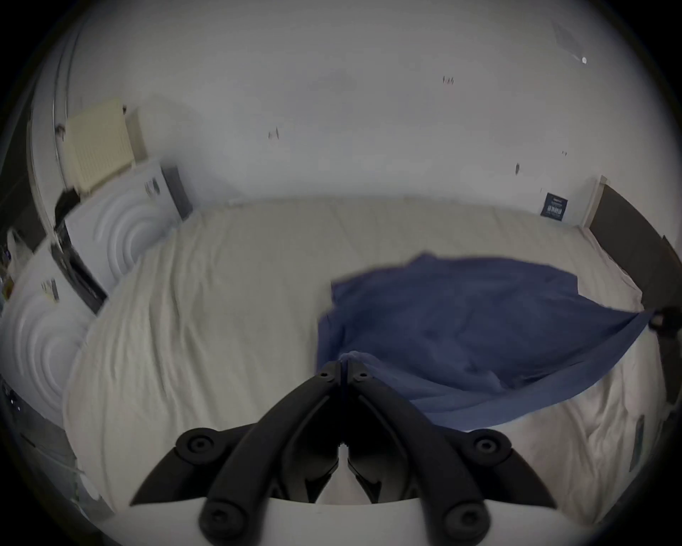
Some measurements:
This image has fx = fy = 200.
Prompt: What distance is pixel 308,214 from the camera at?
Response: 55.6 centimetres

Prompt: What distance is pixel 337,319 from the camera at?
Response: 28.8 centimetres

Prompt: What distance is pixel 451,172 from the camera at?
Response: 64.2 centimetres

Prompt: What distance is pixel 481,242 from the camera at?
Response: 40.9 centimetres

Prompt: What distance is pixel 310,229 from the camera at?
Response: 49.2 centimetres

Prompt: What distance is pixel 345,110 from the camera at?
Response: 55.7 centimetres

